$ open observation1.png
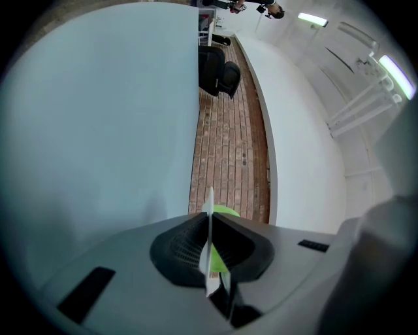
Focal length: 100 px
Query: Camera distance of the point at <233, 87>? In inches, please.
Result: 24.6 inches
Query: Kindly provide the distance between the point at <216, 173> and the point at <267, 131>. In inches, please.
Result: 24.1 inches
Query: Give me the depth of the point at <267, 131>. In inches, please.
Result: 31.4 inches
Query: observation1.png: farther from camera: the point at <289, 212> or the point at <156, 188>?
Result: the point at <289, 212>
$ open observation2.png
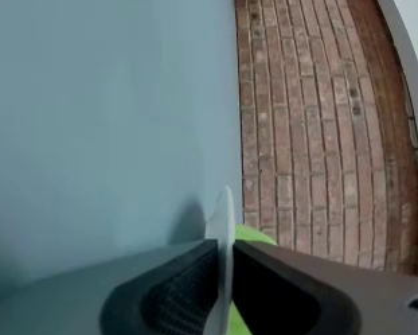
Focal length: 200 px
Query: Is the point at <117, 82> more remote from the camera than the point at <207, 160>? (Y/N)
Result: N
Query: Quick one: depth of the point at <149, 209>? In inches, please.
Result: 5.0 inches
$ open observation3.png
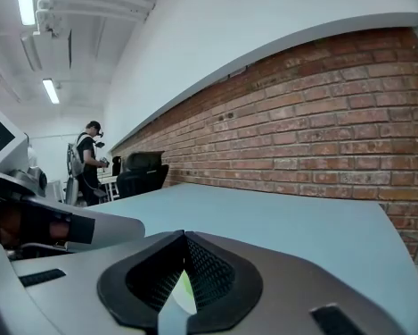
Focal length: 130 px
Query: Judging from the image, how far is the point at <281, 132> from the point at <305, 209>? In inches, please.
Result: 13.4 inches
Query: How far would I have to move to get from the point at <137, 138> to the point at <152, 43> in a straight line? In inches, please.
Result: 50.1 inches
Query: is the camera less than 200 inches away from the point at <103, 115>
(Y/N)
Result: Y
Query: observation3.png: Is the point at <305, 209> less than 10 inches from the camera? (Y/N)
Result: N
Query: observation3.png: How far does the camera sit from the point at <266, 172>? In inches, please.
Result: 26.1 inches
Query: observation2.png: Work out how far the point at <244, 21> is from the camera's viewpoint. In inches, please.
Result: 27.6 inches
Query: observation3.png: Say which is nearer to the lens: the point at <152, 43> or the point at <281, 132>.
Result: the point at <281, 132>
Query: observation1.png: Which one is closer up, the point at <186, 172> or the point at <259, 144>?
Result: the point at <186, 172>
